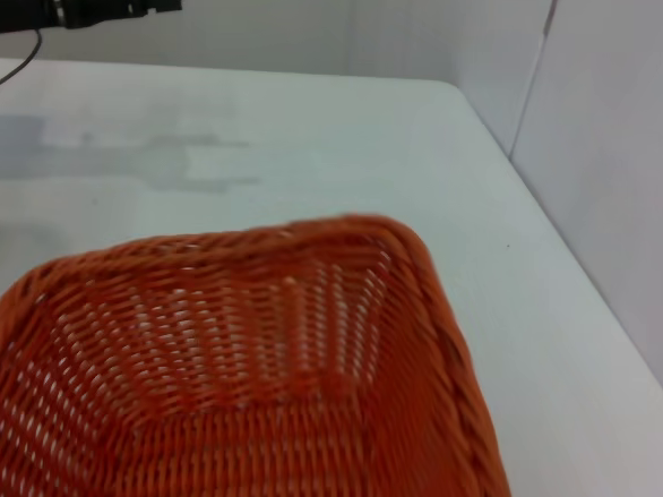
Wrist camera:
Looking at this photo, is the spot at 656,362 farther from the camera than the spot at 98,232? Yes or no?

no

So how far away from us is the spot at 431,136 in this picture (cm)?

68.9cm

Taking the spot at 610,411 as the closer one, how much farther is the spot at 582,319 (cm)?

6.7cm

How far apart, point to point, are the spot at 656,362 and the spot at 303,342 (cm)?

23.4cm

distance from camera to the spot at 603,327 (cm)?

48.2cm

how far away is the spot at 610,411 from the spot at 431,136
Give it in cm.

34.9cm

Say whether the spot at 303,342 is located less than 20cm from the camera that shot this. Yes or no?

no

